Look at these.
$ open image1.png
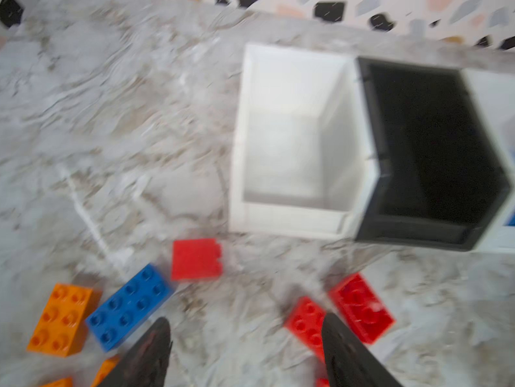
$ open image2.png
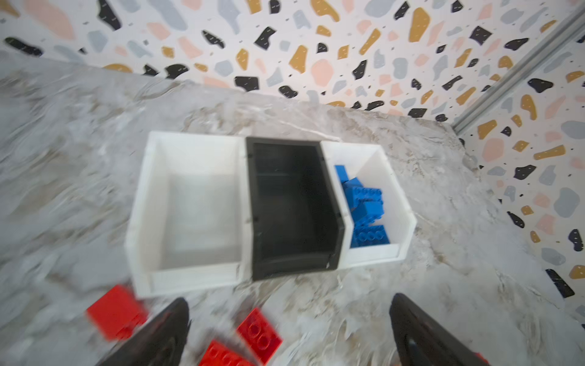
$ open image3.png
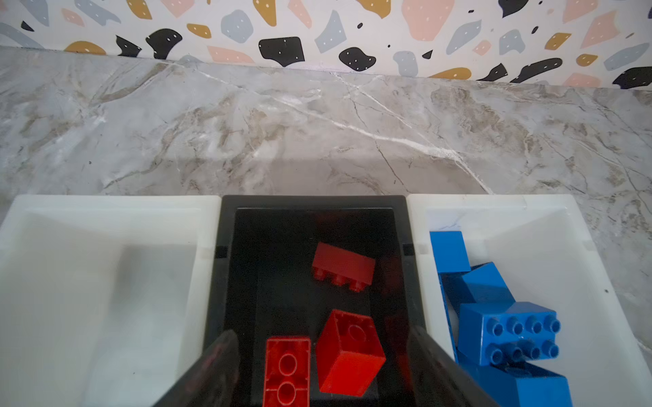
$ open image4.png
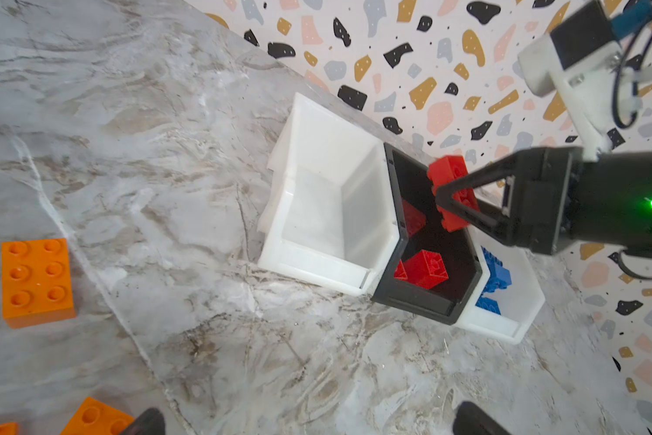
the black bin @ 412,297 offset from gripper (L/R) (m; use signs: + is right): 0.114
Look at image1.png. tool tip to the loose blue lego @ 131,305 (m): 0.137
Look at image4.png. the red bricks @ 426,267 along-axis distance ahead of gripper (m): 0.241
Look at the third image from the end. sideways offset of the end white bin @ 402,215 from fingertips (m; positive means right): 0.180
